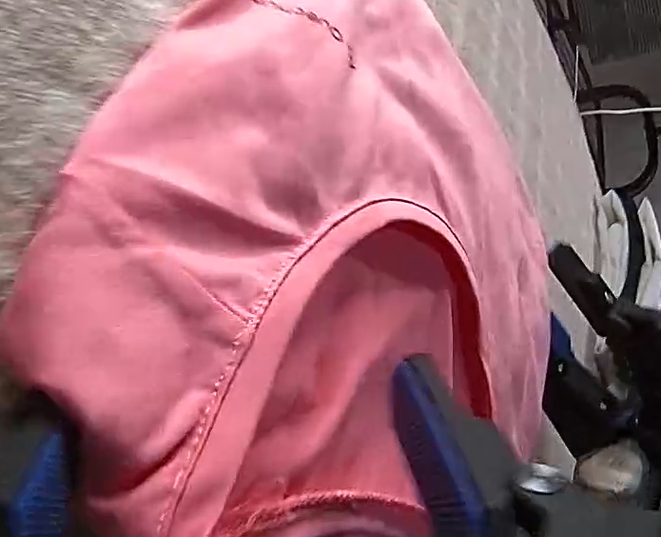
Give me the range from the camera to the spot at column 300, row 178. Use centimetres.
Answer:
14.8
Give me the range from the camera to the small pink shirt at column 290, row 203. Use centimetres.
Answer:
14.5
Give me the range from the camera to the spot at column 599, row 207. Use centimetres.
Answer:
62.9
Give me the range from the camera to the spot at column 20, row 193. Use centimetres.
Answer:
11.6
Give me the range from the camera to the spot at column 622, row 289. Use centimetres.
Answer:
55.7
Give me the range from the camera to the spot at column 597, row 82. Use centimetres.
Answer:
135.1
